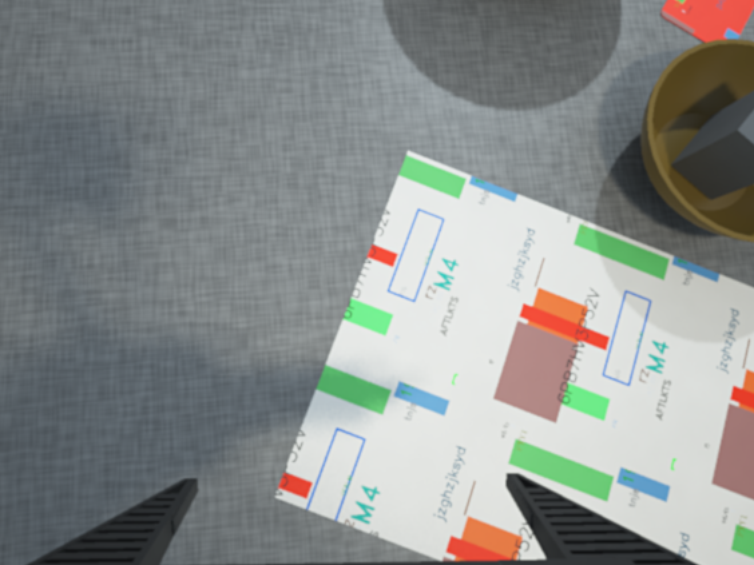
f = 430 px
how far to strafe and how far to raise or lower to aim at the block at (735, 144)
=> Right by 20.7cm, then up by 12.3cm.
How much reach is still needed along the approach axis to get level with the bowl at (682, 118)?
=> Approximately 15.9cm.
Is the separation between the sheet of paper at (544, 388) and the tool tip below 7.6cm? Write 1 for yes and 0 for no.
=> 0
